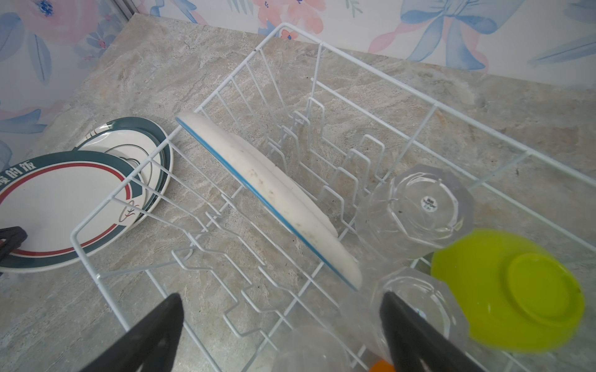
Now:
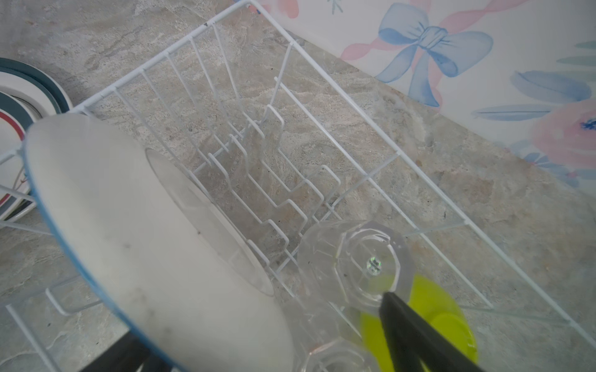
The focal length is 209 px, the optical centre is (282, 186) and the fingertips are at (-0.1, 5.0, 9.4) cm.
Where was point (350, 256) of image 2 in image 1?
[402, 195]
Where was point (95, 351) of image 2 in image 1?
[199, 317]
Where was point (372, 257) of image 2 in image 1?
[426, 197]
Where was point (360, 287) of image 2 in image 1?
[419, 223]
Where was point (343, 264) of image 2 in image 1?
[396, 203]
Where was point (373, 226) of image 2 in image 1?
[421, 170]
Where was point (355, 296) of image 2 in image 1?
[415, 231]
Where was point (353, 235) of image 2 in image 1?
[401, 181]
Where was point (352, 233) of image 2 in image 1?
[400, 181]
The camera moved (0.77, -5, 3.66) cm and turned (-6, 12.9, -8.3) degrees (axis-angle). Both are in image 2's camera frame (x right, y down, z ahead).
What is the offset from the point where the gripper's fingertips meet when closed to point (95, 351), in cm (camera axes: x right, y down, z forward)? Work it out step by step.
Same point in image 1: (199, 317)
Lens distortion: small
With the camera's turn undone = (199, 317) rotated by (6, -12.9, 8.3) degrees = (126, 286)
Disparity in y = 286 - 351 = -65 px
Pixels from centre = 286 - 186 = 100 px
Depth = (focal length * move down - pixels from centre * move ahead) / disparity = (209 * (-5) - 100 * 3.66) / (-65) = (-1045 - 366) / (-65) = -1411 / (-65) = 21.7 cm
Right of the camera ≈ -19.4 cm
Down from the camera ≈ 16.2 cm
From the fingertips = (right, down, depth) - fingertips = (-19.4, 16.2, 21.7) - (-0.1, 5.0, 9.4) = (-19.3, 11.2, 12.3) cm
Is that point where the fingertips would close? no
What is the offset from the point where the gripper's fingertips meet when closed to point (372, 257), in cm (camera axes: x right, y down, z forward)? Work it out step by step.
Same point in image 1: (426, 197)
Lens distortion: small
With the camera's turn undone = (426, 197) rotated by (6, -12.9, 8.3) degrees = (364, 190)
Disparity in y = 190 - 257 = -67 px
Pixels from centre = 190 - 186 = 4 px
Depth = (focal length * move down - pixels from centre * move ahead) / disparity = (209 * (-5) - 4 * 3.66) / (-67) = (-1045 - 14.64) / (-67) = -1059.64 / (-67) = 15.8 cm
Right of the camera ≈ 6.8 cm
Down from the camera ≈ 5.0 cm
From the fingertips = (right, down, depth) - fingertips = (6.8, 5.0, 15.8) - (-0.1, 5.0, 9.4) = (6.9, 0.0, 6.4) cm
Is that point where the fingertips would close? no
